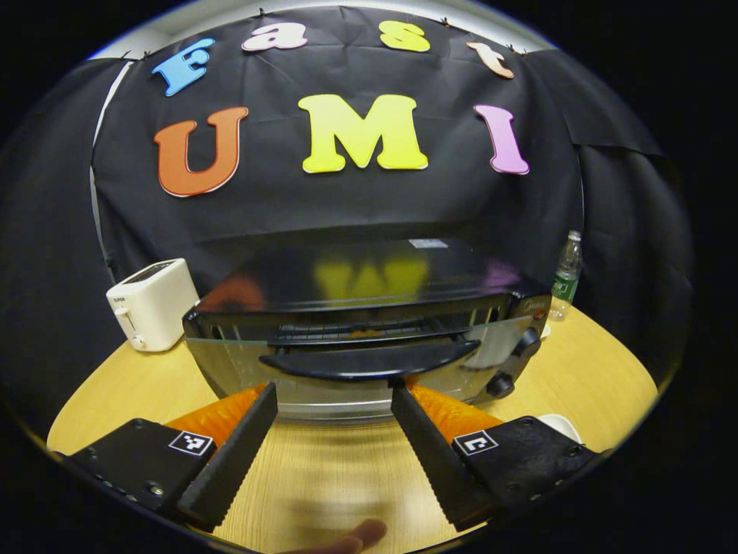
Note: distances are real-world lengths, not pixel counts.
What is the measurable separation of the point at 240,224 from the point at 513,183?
76.4 cm

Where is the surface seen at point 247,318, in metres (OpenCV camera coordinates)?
(-0.080, 0.032, 0.146)

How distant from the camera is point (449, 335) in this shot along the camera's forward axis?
0.485 feet

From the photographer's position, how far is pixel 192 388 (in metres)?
0.250

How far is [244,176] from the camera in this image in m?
0.488

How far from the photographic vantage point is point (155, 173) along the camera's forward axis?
420 mm

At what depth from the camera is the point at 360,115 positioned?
494mm

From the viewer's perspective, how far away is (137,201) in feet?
1.388

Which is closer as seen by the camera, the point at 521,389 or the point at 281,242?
the point at 521,389

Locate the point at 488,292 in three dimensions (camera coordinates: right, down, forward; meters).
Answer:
(0.088, 0.012, 0.164)

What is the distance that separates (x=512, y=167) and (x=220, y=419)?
827 millimetres

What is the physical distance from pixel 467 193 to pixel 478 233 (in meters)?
0.127

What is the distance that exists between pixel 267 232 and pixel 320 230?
0.128 metres

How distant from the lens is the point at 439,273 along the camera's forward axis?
0.672ft

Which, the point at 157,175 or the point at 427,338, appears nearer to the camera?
the point at 427,338

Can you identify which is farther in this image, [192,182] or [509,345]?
[192,182]

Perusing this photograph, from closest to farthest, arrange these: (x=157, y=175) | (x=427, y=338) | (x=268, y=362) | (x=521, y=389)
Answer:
(x=268, y=362), (x=427, y=338), (x=521, y=389), (x=157, y=175)

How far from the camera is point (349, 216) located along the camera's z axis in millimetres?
557

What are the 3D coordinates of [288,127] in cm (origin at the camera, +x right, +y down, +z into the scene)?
(-18.2, -42.1, 47.4)

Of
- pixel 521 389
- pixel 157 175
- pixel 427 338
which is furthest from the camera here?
pixel 157 175

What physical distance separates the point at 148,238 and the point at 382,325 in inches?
27.89

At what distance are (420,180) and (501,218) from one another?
27.7cm

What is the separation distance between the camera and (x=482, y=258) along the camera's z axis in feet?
0.801
